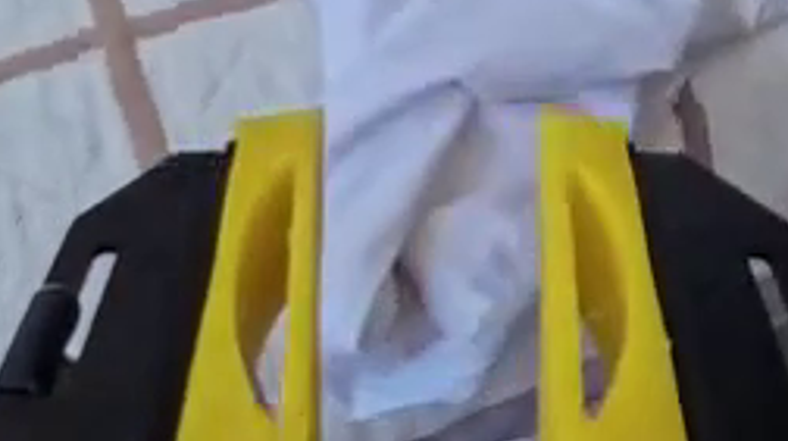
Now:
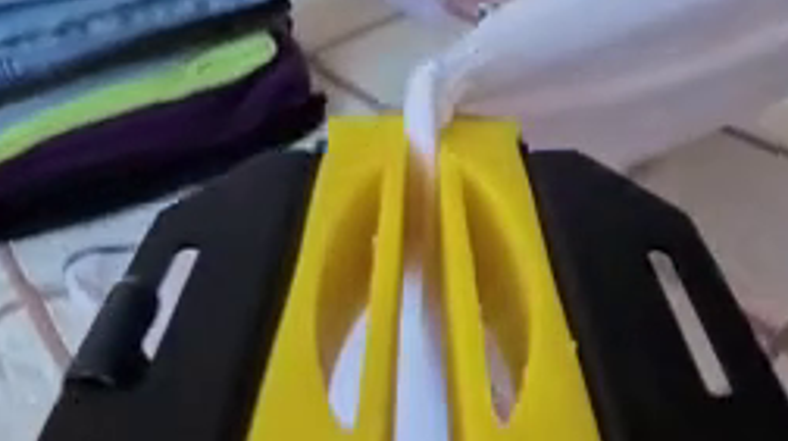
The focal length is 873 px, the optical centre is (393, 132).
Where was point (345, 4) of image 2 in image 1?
out of view
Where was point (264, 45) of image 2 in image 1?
out of view
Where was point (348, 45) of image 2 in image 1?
out of view
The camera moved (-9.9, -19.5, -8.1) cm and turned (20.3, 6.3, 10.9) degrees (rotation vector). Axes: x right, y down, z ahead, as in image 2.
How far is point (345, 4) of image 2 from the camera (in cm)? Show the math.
In image 1: out of view, so can't triangulate
Depth ≈ 110.5 cm
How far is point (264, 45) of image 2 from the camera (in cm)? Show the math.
In image 1: out of view, so can't triangulate
Depth ≈ 83.6 cm
